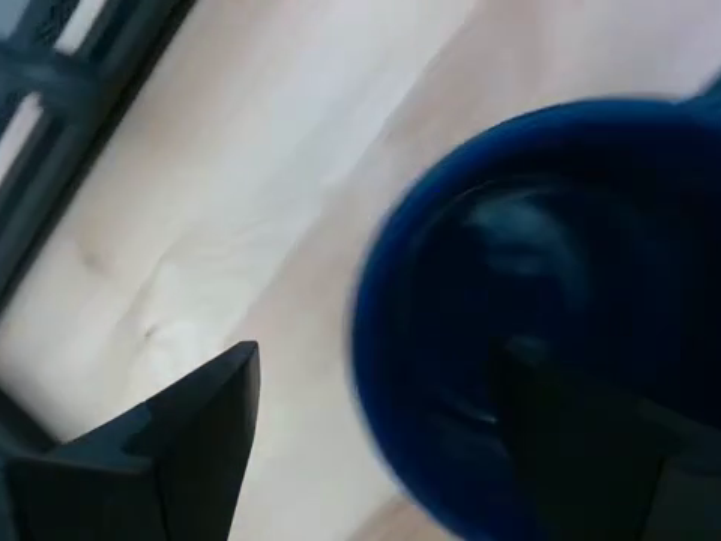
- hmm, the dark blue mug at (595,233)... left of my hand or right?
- Relative to my fingers, the dark blue mug at (595,233) is on my right.
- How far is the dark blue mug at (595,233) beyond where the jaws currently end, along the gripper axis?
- Projected onto the approach axis, the distance from the fingertips to the dark blue mug at (595,233) comes to 54 millimeters.
